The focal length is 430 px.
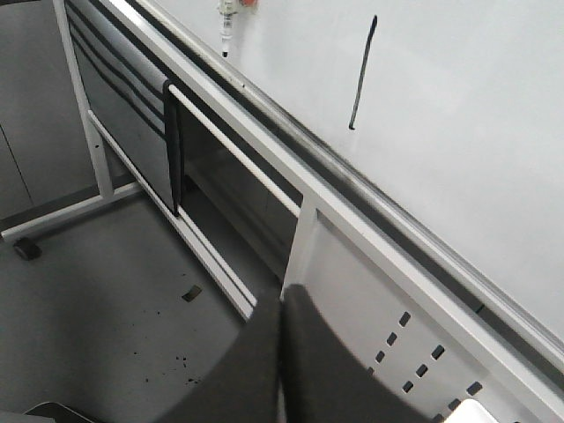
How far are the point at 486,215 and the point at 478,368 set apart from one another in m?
0.153

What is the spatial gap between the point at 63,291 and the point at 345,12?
44.86 inches

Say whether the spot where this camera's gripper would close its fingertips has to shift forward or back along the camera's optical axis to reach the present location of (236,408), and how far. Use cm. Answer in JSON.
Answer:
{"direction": "back", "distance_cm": 5.4}

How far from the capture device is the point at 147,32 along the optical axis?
0.588 metres

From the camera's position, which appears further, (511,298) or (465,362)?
(465,362)

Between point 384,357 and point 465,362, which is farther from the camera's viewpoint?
point 384,357

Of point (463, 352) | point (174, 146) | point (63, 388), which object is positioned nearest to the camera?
point (463, 352)

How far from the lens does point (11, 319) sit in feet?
3.614

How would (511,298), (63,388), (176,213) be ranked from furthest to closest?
(63,388)
(176,213)
(511,298)

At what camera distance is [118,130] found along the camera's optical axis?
2.897 feet

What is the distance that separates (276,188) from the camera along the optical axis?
496mm

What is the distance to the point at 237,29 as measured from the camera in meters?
0.425

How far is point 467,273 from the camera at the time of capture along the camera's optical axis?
1.038 feet

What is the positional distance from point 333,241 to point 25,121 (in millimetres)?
871

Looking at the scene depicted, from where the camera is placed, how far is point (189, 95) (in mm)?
590

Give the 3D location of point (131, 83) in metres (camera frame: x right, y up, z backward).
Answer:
(-0.249, 0.193, -0.704)

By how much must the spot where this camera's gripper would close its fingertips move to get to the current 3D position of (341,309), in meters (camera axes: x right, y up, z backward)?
(0.064, -0.091, -0.379)

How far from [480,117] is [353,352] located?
13.49 inches

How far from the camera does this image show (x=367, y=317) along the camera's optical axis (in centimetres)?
46.0

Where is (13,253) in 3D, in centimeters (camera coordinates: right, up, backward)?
(-77.2, -14.5, -123.7)

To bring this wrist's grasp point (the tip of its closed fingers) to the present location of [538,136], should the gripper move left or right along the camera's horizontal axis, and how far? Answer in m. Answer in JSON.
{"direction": "right", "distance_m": 0.138}

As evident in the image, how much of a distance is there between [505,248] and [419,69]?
13.0cm

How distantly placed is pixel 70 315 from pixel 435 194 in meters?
1.098

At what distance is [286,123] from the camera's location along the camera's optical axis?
1.370 feet

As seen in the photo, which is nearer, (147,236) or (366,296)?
(366,296)

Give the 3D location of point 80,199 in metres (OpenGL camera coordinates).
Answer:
(-0.603, 0.008, -1.279)

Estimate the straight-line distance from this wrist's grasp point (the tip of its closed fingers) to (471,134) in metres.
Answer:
0.206
